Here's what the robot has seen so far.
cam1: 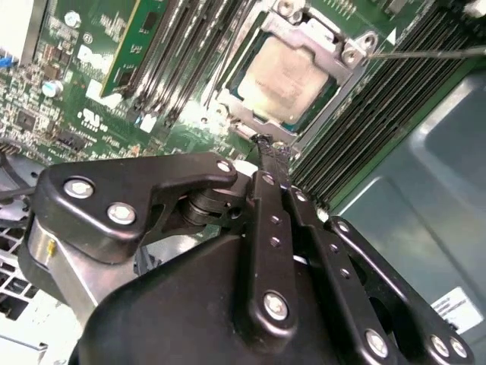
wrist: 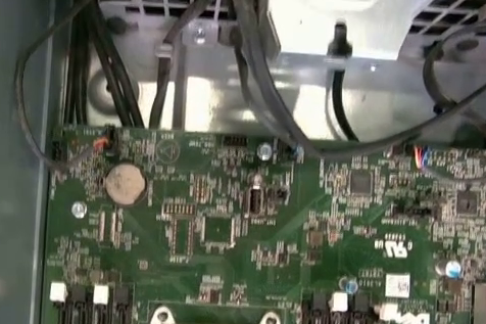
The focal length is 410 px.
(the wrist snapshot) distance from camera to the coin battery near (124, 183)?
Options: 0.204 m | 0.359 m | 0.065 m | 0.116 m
0.204 m
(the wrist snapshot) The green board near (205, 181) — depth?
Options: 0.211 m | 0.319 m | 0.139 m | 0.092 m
0.211 m
